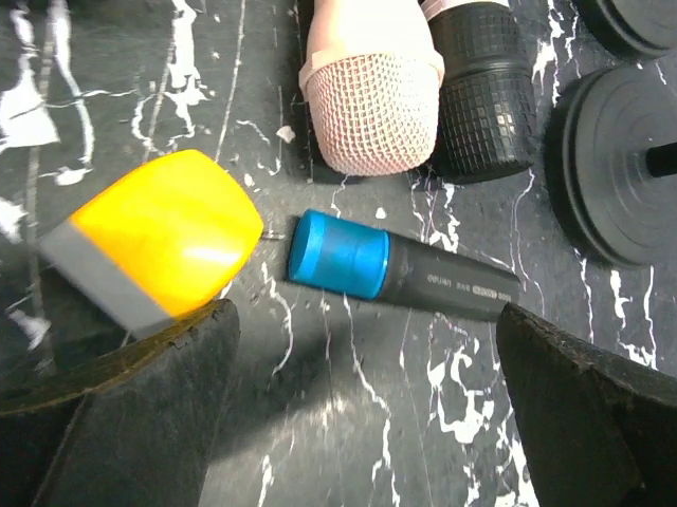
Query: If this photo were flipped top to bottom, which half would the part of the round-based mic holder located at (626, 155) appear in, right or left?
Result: Right.
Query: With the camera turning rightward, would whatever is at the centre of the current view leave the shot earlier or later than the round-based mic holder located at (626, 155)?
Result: Earlier.
